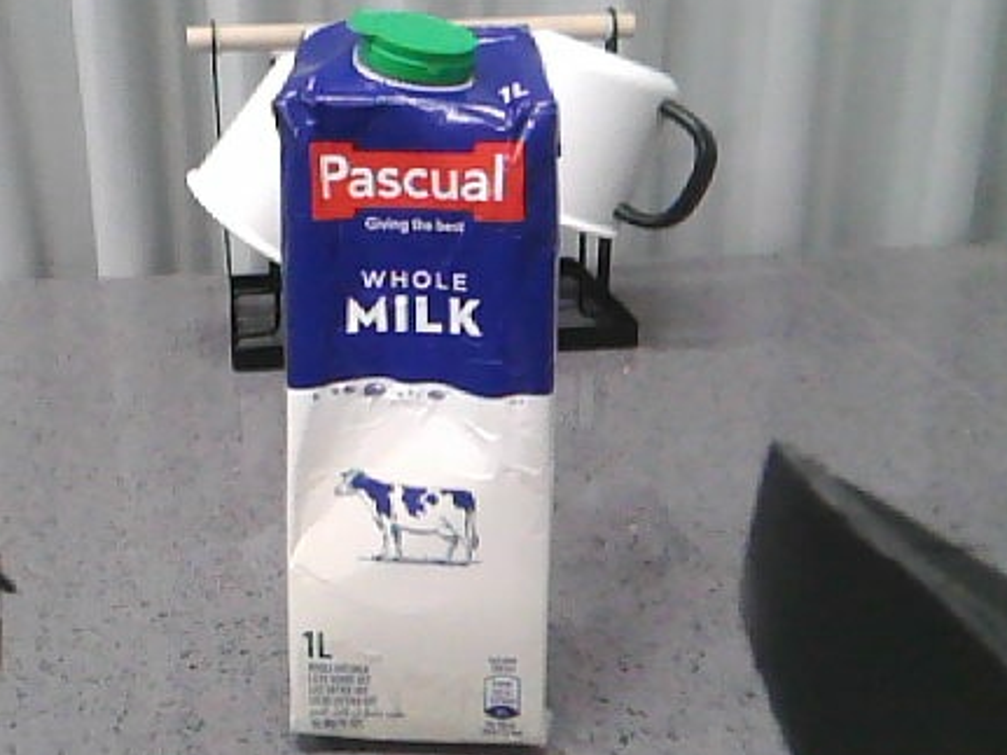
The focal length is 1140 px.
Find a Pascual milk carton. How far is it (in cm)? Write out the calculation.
Location: (417, 389)
Opposite edges: (419, 19), (419, 744)
Span in the image = 744 - 19 = 725 px
True span ≈ 20.4 cm
Depth = focal length × true span / span in the image = 1140 × 20.4 / 725 = 32.1 cm
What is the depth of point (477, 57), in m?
0.306
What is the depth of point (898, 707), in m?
0.082
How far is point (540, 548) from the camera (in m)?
0.311
